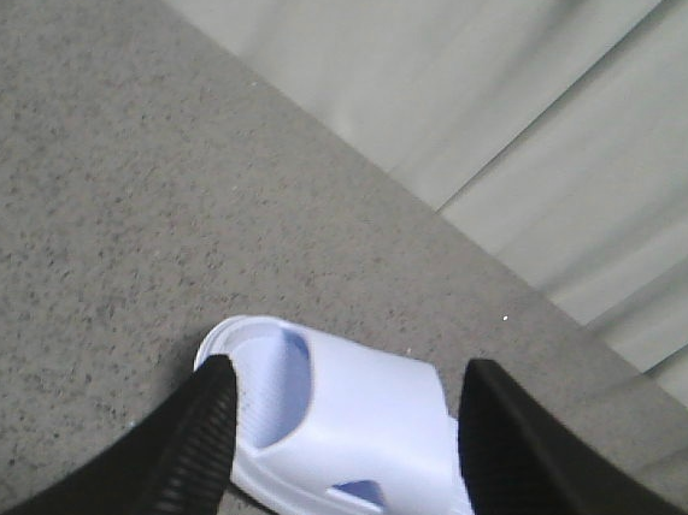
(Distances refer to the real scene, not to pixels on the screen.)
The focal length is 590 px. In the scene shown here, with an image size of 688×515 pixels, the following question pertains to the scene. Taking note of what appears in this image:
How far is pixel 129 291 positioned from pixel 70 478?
0.23m

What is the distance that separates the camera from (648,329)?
74.0 centimetres

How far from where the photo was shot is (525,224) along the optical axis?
646mm

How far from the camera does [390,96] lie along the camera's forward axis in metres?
0.56

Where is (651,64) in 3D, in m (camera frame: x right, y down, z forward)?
(0.276, -0.173, 0.525)

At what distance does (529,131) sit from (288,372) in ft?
1.29

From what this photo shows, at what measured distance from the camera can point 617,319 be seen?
2.475 feet

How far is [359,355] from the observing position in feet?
1.02

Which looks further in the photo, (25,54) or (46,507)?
(25,54)

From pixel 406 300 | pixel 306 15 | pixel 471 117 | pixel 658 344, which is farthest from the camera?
pixel 658 344

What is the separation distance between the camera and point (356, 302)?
0.42m

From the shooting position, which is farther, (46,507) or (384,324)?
(384,324)

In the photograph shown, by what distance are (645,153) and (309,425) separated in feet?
1.74

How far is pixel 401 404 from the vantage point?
29.5cm

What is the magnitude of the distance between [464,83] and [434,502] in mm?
400

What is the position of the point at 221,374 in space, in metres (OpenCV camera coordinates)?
(-0.021, 0.020, 0.101)

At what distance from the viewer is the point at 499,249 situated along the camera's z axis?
2.198ft

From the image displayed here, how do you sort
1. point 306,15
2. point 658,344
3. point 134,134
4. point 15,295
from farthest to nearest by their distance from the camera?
point 658,344 > point 306,15 > point 134,134 > point 15,295

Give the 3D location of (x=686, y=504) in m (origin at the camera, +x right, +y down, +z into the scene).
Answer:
(0.343, 0.247, 0.605)

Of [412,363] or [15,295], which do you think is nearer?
[15,295]

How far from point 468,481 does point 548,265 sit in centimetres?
63.6

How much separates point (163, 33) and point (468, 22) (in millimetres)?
259

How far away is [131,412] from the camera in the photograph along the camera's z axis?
256 mm
